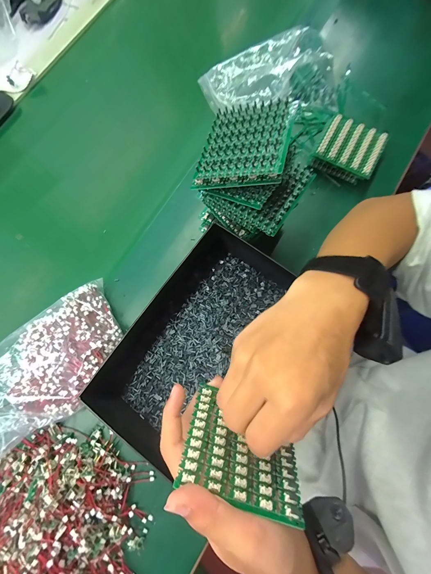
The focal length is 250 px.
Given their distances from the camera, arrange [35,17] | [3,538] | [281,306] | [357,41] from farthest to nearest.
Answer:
[35,17] → [357,41] → [3,538] → [281,306]

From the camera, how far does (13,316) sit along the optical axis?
1.937ft

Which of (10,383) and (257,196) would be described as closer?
(257,196)

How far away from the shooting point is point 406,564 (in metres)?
0.219

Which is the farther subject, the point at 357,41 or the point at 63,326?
the point at 357,41

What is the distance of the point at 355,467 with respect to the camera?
382 mm

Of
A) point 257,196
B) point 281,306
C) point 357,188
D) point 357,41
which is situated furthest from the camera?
point 357,41

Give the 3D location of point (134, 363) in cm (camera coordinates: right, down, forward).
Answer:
(-9.7, 9.2, 29.7)

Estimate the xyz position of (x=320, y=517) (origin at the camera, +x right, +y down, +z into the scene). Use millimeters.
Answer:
(93, 205, 219)

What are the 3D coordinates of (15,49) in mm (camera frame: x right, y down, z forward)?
(-434, -515, 535)

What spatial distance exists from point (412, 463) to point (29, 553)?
1.441ft

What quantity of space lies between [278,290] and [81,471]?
321 mm

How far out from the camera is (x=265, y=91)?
0.386 metres

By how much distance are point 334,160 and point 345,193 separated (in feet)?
0.174

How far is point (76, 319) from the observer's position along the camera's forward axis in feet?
1.039

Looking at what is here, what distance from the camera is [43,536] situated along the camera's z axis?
0.848 ft

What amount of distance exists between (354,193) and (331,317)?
0.989ft

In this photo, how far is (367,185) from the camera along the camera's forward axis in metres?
0.376

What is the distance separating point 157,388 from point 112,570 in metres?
0.210

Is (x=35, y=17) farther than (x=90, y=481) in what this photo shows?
Yes

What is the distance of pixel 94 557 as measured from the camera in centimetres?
27.6

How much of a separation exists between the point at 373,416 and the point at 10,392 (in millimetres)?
479

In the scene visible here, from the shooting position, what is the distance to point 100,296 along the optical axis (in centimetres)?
34.6
